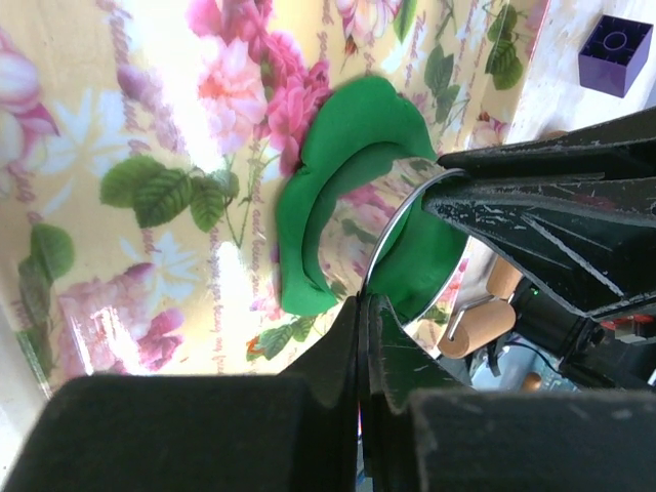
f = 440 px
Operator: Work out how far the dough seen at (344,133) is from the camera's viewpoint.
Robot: 14.8 cm
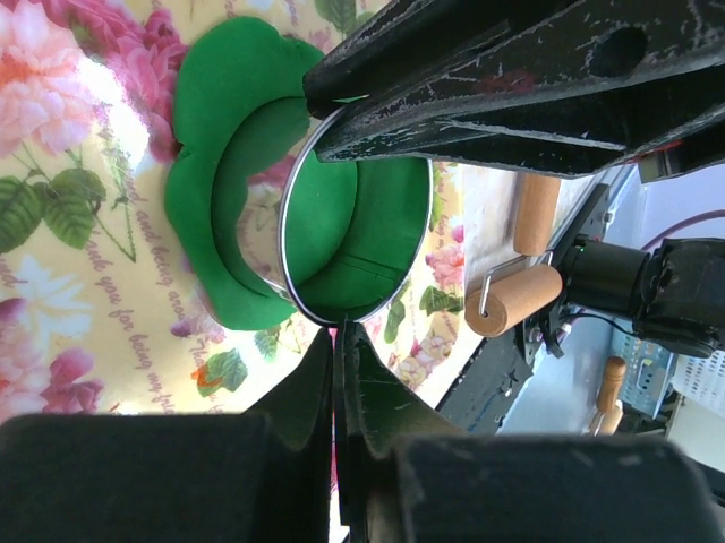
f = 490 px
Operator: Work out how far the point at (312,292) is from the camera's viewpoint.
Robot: 16.6 cm
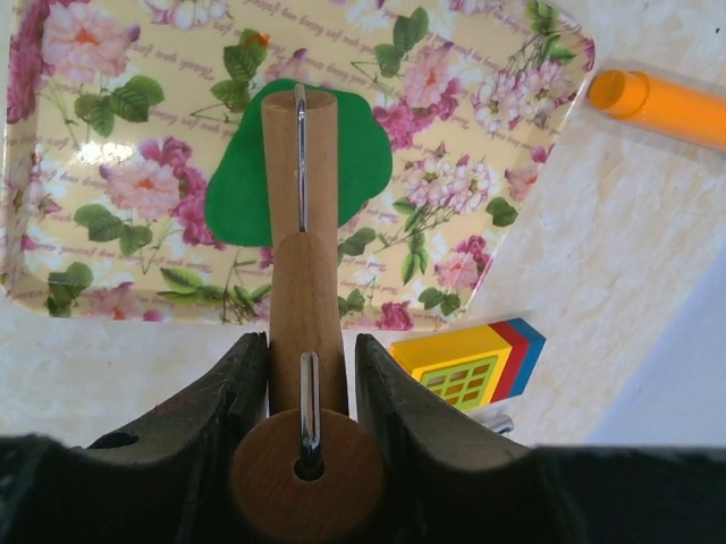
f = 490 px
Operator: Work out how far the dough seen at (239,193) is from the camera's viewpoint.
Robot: 25.1 cm
